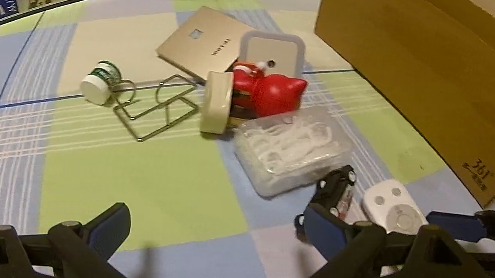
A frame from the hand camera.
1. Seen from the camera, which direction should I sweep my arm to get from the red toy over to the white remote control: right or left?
Right
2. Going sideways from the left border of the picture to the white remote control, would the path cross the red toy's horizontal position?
Yes
